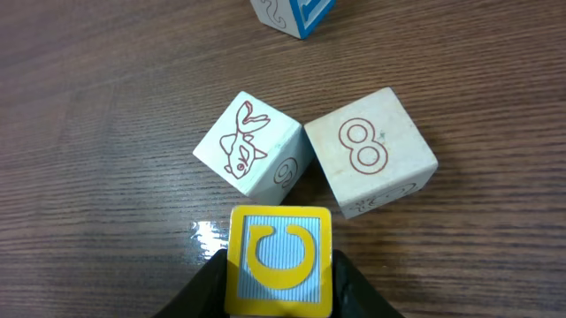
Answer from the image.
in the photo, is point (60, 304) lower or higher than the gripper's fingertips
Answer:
lower
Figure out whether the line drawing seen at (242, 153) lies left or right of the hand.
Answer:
left
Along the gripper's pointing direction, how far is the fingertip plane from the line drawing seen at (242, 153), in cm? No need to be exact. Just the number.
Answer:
2
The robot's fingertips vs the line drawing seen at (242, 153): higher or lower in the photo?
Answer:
lower
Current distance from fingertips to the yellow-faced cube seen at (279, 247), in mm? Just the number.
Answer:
17
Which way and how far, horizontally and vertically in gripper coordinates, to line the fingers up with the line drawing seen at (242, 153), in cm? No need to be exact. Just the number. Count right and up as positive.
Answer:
(-1, 3)
